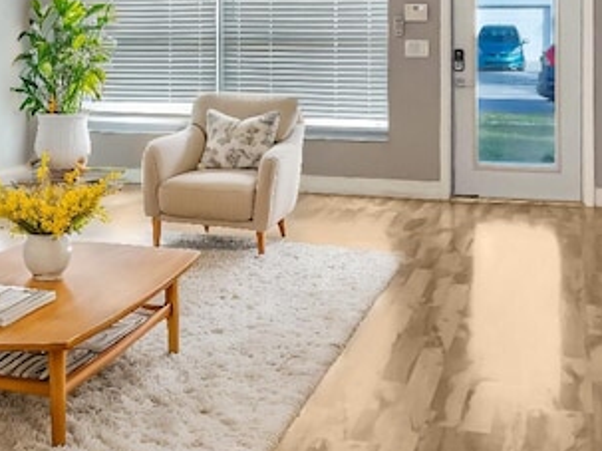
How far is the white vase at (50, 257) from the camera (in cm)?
370.9
